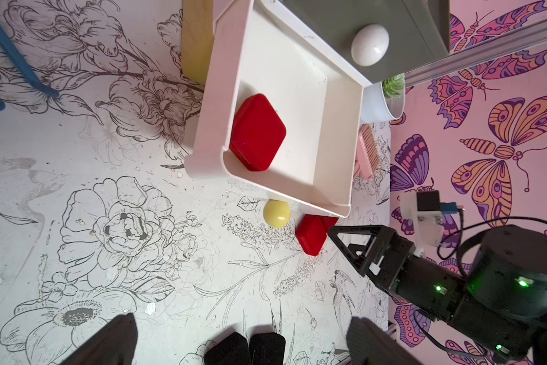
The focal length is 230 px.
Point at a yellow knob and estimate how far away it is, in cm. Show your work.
Location: (275, 210)
Edge pixels: (263, 211), (290, 216)
Span in pixels = sqrt((290 - 263)**2 + (216 - 211)**2) = 27 px
True span ~ 2.8 cm
Distance from the camera = focal length * true span / span in pixels = 230 * 2.8 / 27 = 23.9 cm
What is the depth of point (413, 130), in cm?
72.9
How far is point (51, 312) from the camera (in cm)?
20.0
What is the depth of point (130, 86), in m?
0.245
